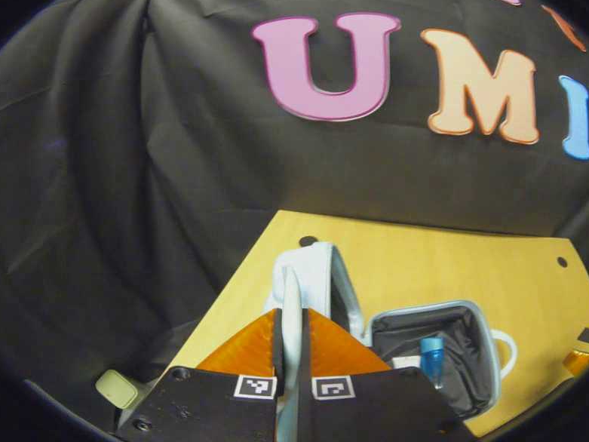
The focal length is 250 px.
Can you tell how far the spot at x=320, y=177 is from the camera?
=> 620 millimeters
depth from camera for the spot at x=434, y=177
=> 523 millimeters
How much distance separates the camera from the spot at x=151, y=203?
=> 664 millimeters
